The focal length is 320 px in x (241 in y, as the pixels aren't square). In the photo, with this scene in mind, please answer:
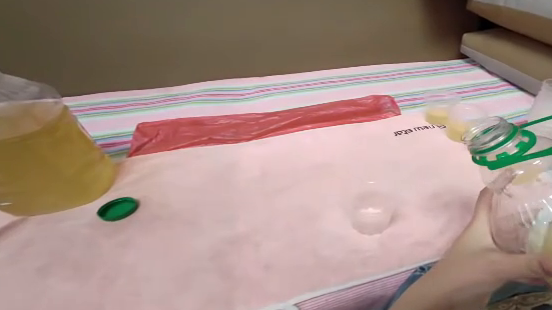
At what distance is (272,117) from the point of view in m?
0.645

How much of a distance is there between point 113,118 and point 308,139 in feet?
1.384

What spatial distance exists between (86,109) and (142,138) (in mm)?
281

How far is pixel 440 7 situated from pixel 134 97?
0.842 meters

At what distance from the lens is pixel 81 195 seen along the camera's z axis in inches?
22.16

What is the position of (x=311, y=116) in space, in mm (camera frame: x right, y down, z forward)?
(64, -96, 620)

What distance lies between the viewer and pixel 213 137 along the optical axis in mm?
634

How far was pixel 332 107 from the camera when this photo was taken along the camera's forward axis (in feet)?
2.039

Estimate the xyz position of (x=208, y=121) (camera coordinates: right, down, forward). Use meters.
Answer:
(-0.124, -0.087, 0.667)

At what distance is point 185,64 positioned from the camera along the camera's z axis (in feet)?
3.059

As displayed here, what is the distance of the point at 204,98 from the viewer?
0.807 m

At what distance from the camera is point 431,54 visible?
803mm

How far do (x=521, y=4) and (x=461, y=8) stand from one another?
0.297 metres

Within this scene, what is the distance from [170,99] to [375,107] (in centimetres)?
48.6

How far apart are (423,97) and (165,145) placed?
48.6 cm

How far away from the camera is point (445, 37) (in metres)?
0.772

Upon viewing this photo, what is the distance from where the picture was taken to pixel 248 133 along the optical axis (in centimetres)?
63.3

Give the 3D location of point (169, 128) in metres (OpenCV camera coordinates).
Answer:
(-0.186, -0.068, 0.658)
